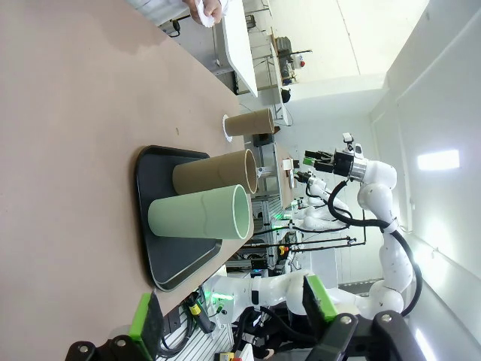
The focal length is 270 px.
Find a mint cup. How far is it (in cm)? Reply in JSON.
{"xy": [216, 213], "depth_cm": 38.6}
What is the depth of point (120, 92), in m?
0.400
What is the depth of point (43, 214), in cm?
24.4
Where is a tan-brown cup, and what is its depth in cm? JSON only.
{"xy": [234, 168], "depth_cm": 47.9}
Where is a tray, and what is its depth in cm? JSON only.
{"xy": [173, 259], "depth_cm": 52.1}
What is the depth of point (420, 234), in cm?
298.4
